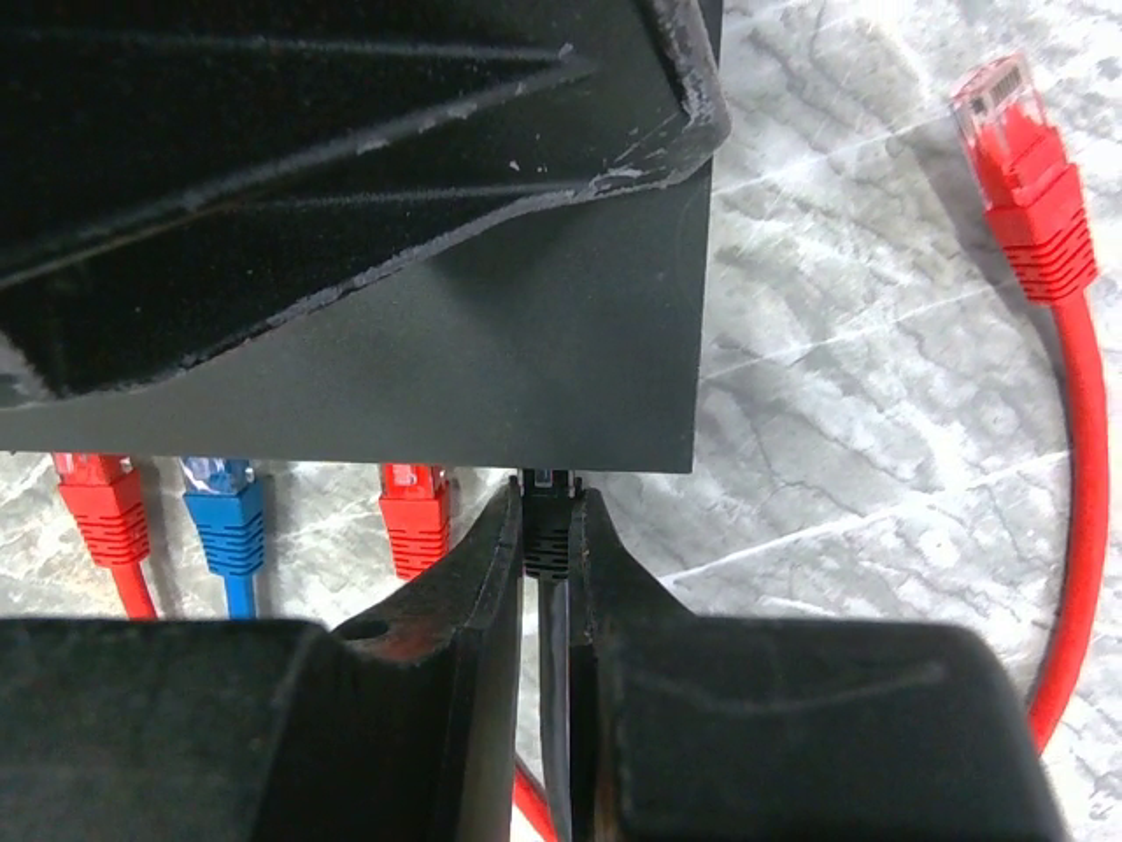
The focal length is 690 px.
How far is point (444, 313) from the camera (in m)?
0.12
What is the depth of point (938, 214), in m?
0.13
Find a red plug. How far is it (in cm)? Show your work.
Location: (414, 500)
Edge pixels: (386, 521), (449, 521)
Size in pixels = 449 - 386 = 63 px
Physical size ~ 1.3 cm
Depth = focal length * physical size / size in pixels = 690 * 1.3 / 63 = 14.2 cm
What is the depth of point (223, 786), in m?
0.03
